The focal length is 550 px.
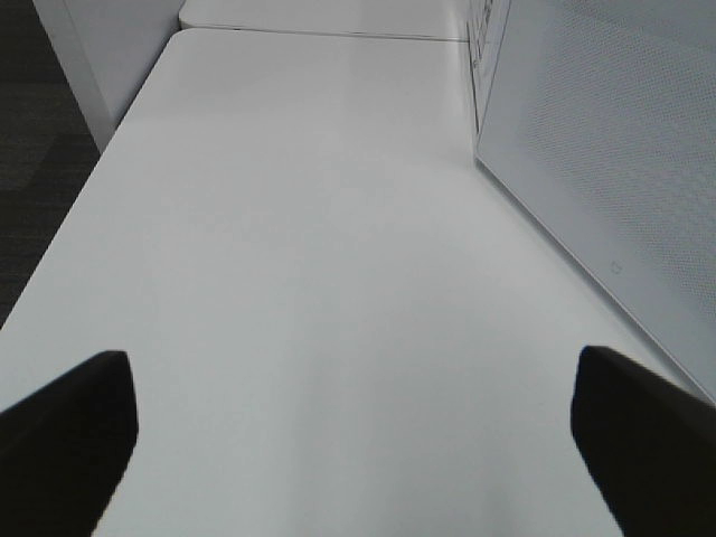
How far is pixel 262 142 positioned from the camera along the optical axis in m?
0.531

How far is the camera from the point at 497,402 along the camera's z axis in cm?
35.7

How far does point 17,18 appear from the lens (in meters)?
1.922

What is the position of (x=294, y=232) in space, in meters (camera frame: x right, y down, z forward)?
(-0.051, -0.010, 0.456)

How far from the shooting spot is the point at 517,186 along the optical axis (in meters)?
0.469

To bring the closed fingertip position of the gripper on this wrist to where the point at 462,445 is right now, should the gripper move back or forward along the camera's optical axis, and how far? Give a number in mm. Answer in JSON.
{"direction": "forward", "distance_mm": 217}

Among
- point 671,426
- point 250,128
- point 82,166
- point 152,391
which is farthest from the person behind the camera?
point 82,166

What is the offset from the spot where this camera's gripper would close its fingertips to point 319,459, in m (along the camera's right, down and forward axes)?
(-0.022, 0.097, 0.211)

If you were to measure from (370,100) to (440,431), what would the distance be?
355 mm

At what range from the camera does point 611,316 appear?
15.78 inches

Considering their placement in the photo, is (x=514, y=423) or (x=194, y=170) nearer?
(x=514, y=423)

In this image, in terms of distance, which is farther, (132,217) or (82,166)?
(82,166)

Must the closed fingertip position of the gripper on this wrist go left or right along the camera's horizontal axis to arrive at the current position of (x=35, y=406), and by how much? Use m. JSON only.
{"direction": "left", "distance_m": 0.053}

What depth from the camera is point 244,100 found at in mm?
576

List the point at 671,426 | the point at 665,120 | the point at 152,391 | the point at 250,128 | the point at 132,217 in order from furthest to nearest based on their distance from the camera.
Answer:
the point at 250,128
the point at 132,217
the point at 152,391
the point at 665,120
the point at 671,426

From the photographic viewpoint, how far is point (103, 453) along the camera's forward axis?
106mm

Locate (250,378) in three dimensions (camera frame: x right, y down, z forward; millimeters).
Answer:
(-70, 89, 368)

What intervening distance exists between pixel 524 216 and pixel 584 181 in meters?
0.080

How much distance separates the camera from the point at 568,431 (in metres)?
0.344

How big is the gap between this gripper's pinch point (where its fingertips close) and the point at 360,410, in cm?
24.4

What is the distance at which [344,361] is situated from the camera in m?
0.376

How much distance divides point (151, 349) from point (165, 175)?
18.4cm

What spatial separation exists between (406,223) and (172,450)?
24.4cm

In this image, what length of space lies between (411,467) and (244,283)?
18.0 cm

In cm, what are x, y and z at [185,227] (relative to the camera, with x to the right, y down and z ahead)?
(-14.1, -1.4, 45.8)

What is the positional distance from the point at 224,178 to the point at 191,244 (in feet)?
0.263

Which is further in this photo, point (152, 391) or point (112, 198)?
point (112, 198)
